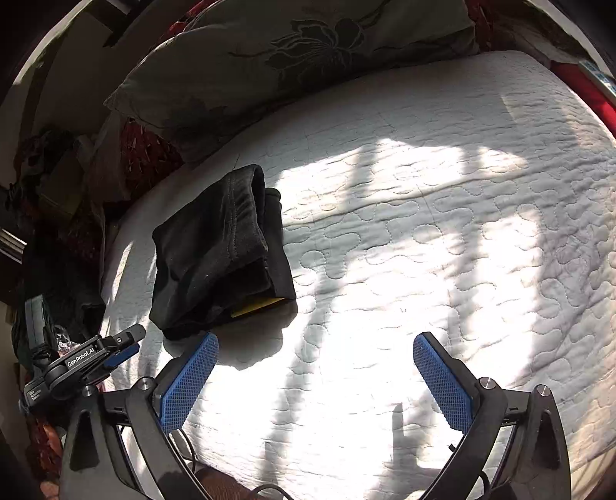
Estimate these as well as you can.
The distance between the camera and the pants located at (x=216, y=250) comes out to 7 inches.
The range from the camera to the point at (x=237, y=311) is 8 inches.
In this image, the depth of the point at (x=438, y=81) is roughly 9 inches.
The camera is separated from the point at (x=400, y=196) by 7 inches.
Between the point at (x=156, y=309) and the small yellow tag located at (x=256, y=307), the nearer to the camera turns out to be the small yellow tag located at (x=256, y=307).
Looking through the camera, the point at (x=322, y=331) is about 7 inches away.
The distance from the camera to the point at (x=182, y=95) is 11 inches.
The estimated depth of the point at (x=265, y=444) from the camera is 6 inches.
